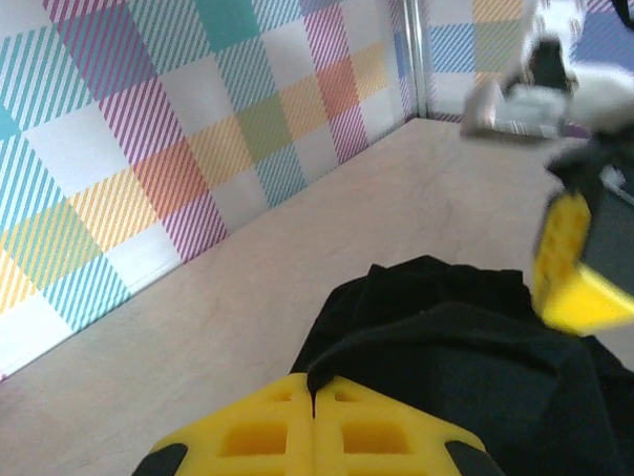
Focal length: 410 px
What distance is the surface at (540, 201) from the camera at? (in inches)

In camera coordinates, the surface at (540, 201) has a depth of 21.4in.

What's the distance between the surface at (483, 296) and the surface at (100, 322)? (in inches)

Measured in 3D, the distance from the surface at (483, 296) to the surface at (100, 322) is 19.1in.

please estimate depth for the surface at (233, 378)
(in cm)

From the viewpoint of this photo, the surface at (233, 378) is 42.2cm away.

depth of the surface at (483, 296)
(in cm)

The range from the camera to the surface at (483, 296) is 39.0cm.

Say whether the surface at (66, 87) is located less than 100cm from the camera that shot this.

Yes.

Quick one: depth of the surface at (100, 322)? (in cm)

Measured from the camera, the surface at (100, 322) is 55.5cm away.

